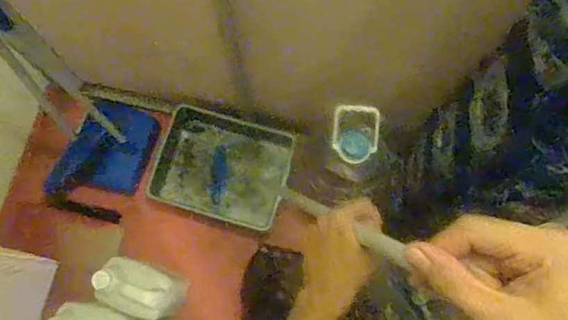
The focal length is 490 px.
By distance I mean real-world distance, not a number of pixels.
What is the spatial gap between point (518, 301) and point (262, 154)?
1263 millimetres

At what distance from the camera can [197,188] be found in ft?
5.235

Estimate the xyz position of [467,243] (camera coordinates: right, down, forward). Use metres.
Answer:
(0.106, 0.048, 0.280)

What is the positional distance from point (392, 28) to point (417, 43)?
0.073m

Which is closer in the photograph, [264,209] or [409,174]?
[409,174]

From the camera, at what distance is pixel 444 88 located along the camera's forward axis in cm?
99.7

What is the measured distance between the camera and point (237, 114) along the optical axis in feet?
4.983

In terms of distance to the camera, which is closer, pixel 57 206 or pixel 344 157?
pixel 344 157

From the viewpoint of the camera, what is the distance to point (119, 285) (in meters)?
1.183

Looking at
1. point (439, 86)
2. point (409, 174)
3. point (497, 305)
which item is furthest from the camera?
point (409, 174)

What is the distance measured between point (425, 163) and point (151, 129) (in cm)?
90.3

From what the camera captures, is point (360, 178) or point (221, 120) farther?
point (221, 120)

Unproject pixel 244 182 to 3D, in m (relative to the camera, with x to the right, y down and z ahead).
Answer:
(-0.124, 0.071, 1.537)

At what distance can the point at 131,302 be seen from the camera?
1.181 metres

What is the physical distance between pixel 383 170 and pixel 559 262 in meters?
0.901

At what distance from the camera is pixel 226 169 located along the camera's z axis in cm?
155.9

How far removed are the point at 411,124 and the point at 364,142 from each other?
4.52 inches

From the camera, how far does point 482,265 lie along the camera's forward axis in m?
0.288

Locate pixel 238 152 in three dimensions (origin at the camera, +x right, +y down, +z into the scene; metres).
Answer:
(-0.143, -0.025, 1.531)

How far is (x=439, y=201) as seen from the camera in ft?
3.502

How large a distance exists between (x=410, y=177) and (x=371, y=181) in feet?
0.308

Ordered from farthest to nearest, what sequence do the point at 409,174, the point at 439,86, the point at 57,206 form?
the point at 57,206
the point at 409,174
the point at 439,86

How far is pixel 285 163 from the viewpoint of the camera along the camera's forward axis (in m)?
1.473
